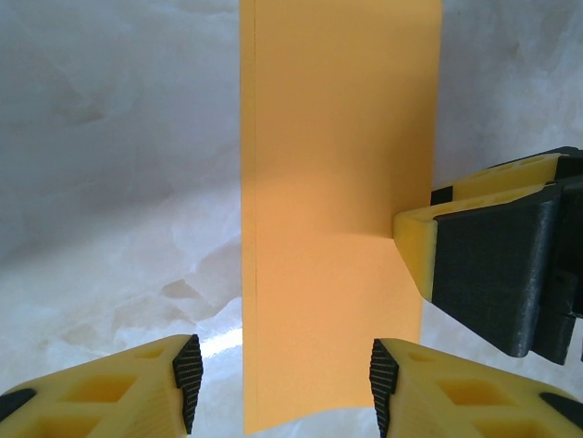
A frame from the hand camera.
Along the camera's viewing axis, the paper at (x=336, y=181) is 6.8 inches out.
Of the surface at (x=311, y=254) and the surface at (x=429, y=335), the more distant from the viewpoint is the surface at (x=429, y=335).
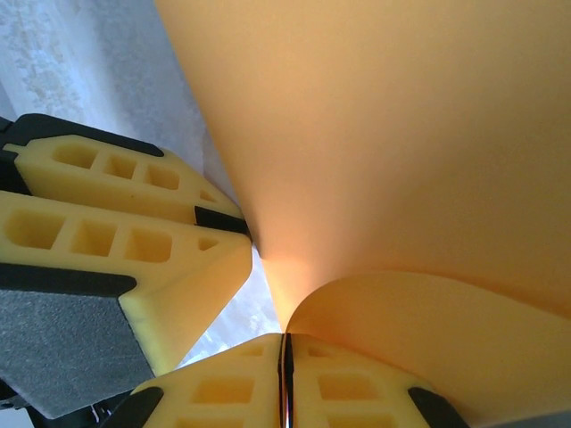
Along the camera's viewing axis, the paper at (x=384, y=134) is 2.3 inches out.
Of the surface at (x=343, y=391) and the surface at (x=119, y=20), the more distant from the viewpoint is the surface at (x=119, y=20).
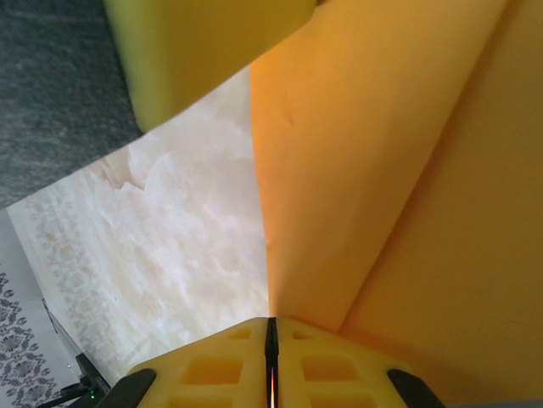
Along the camera's viewing axis, the paper at (x=382, y=170) is 2.6 inches out.
Of the surface at (x=244, y=246) and the surface at (x=373, y=94), the more distant from the viewpoint is the surface at (x=244, y=246).
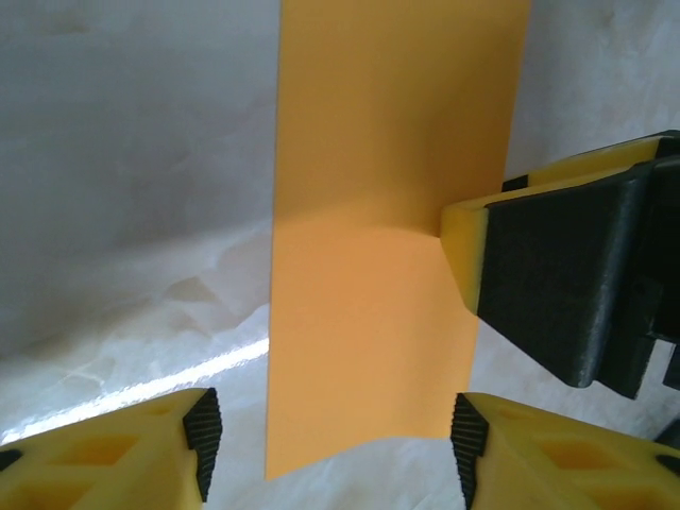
Along the camera's viewing axis, the paper at (x=372, y=266) is 6.2 inches out.
Of the surface at (x=20, y=446) and the surface at (x=408, y=391), the more distant from the viewpoint is the surface at (x=408, y=391).
